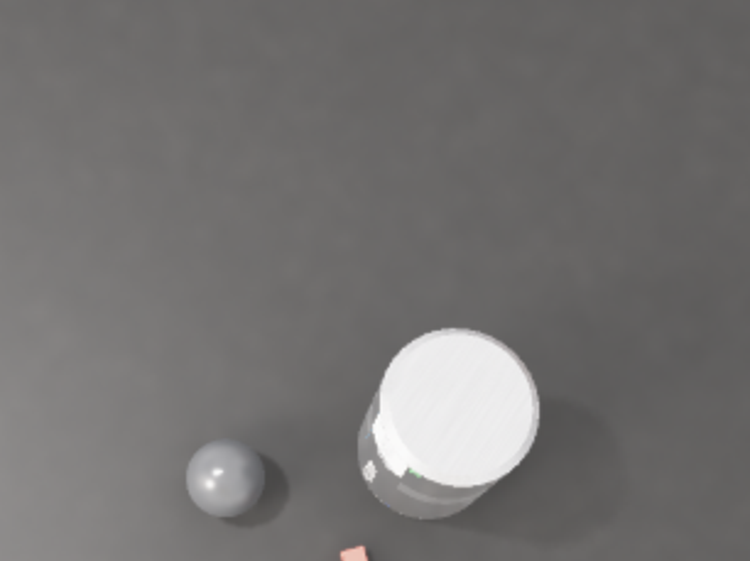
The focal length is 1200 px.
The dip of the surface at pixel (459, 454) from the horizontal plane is 0°.
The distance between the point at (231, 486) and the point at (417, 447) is 11.0 cm.
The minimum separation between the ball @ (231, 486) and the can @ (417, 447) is 5.1 cm.
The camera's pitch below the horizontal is 69°.
